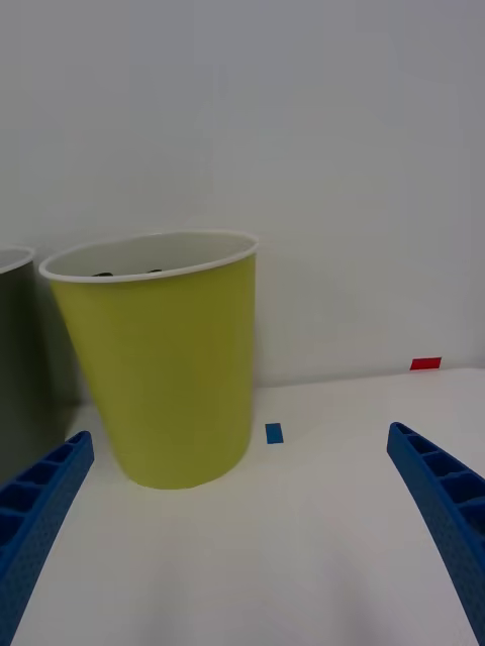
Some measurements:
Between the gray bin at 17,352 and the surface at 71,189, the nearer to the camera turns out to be the gray bin at 17,352.
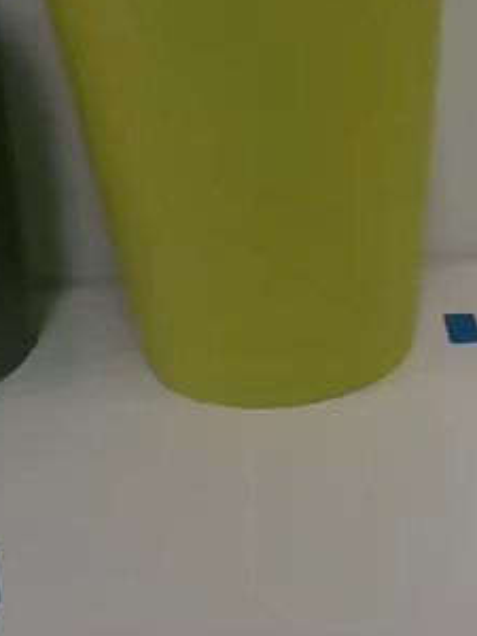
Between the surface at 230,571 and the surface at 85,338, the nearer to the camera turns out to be the surface at 230,571.
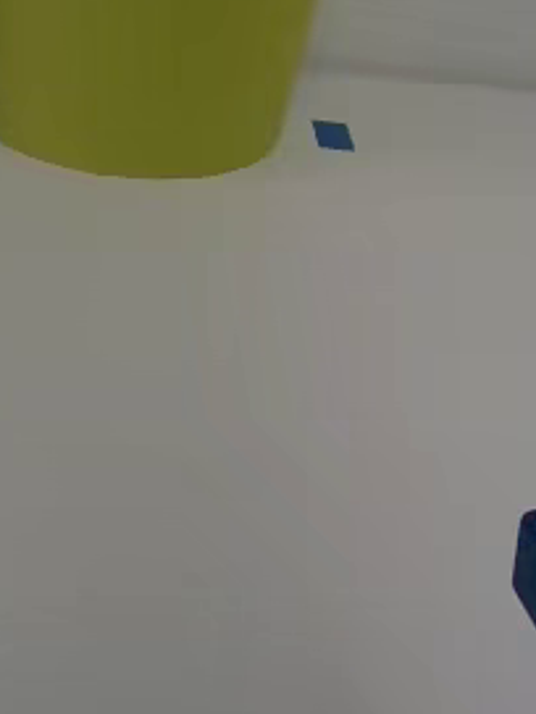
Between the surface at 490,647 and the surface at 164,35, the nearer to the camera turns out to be the surface at 490,647.
